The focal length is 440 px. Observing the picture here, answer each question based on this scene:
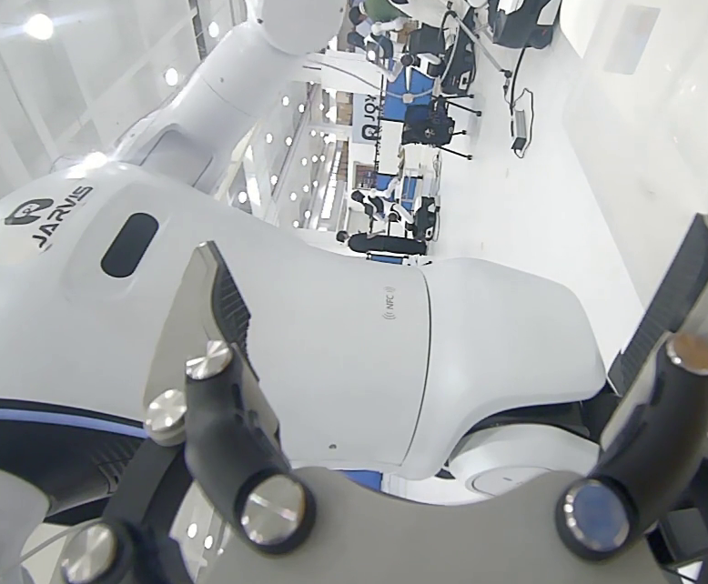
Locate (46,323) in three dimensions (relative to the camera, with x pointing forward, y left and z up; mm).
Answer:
(332, 209, -21)

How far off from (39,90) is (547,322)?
4308mm

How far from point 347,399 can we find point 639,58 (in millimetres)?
405

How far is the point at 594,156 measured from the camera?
35.0 centimetres

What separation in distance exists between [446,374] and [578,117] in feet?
0.909

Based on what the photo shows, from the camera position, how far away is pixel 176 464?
8.9cm

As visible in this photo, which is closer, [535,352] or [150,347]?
[150,347]

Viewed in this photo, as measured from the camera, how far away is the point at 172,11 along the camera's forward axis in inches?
174.19

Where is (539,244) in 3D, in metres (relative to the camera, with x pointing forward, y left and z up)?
(2.040, -0.933, 0.226)

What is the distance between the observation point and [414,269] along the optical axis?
1.612 feet

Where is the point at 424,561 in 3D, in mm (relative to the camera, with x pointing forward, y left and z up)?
(59, -9, -34)

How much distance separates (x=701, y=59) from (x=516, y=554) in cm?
43.0

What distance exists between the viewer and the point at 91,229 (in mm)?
366

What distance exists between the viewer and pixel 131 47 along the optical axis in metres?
4.133

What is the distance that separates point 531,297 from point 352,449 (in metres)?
0.236

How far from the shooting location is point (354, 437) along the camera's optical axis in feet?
1.380

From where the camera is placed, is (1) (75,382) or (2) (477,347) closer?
(1) (75,382)

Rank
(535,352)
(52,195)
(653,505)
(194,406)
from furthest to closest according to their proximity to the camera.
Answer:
(535,352)
(52,195)
(194,406)
(653,505)

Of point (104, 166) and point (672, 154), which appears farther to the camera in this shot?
point (104, 166)

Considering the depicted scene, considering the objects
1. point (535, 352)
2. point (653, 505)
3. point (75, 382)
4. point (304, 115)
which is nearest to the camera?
point (653, 505)

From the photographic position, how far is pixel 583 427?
17.37 inches

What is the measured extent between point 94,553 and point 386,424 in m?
0.361

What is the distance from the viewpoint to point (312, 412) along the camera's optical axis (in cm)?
40.9
